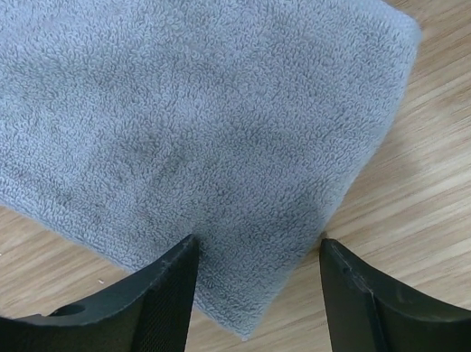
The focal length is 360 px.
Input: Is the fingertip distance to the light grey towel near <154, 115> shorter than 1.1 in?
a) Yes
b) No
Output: b
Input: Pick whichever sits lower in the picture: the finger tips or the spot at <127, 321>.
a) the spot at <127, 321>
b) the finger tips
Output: a
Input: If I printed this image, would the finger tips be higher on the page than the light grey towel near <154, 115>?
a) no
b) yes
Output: a
